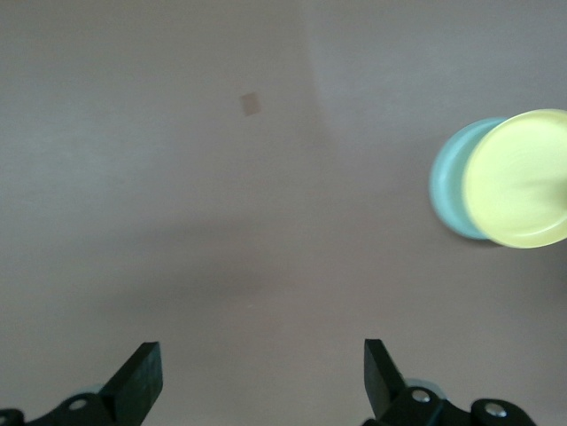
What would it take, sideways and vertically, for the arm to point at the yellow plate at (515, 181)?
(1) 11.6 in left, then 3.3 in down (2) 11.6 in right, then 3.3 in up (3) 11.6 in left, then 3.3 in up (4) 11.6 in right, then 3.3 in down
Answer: 2
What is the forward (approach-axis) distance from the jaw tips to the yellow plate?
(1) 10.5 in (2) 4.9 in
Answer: 1
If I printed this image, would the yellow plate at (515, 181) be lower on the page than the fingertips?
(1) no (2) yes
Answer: 1
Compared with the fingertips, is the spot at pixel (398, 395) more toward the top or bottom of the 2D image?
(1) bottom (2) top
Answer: 1
